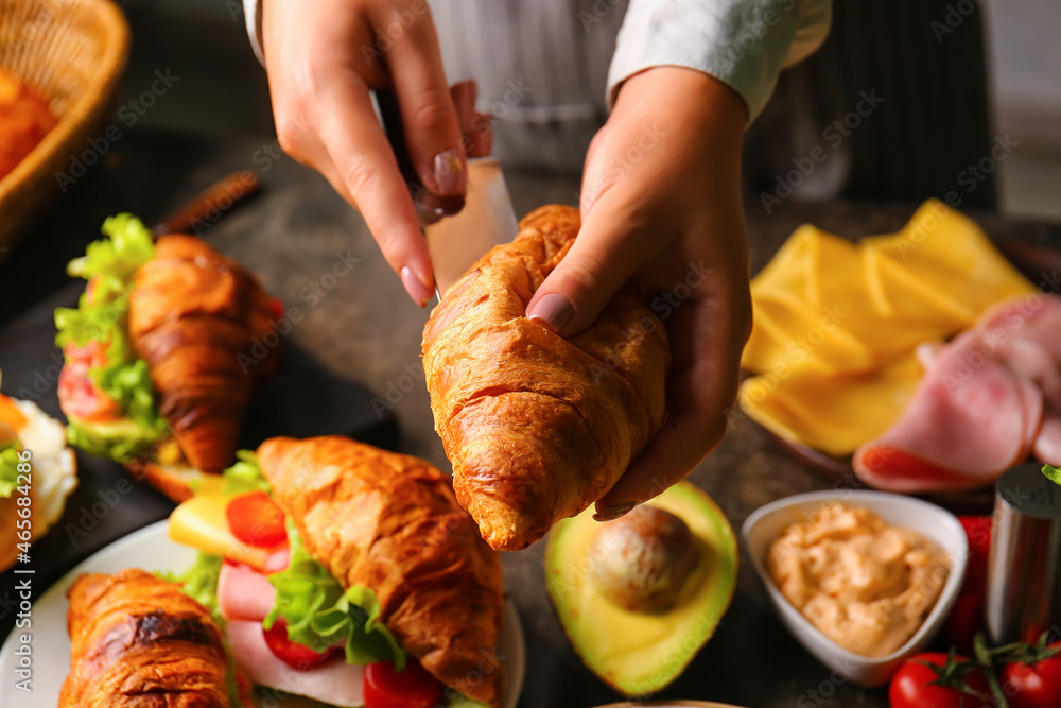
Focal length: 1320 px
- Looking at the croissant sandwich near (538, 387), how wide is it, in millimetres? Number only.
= 72
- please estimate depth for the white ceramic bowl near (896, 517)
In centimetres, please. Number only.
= 57.7
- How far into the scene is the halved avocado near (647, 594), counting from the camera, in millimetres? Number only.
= 534
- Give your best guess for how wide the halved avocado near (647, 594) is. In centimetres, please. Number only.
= 7.7
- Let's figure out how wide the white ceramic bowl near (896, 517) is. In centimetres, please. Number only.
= 9.4
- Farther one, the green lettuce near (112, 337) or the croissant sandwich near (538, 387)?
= green lettuce
